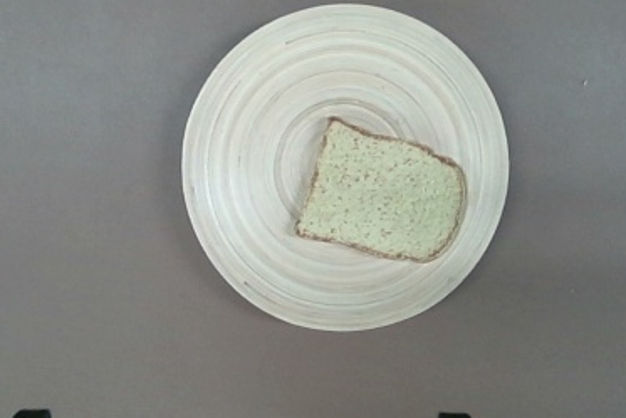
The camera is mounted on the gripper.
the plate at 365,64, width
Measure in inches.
That'd be about 11.9 inches.
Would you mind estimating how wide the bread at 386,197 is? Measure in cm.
Best guess: 14.2 centimetres.
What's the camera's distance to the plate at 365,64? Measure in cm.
I'd say 60.8 centimetres.
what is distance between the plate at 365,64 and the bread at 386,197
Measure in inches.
It comes to 4.9 inches.
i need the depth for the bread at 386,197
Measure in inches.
24.0 inches.
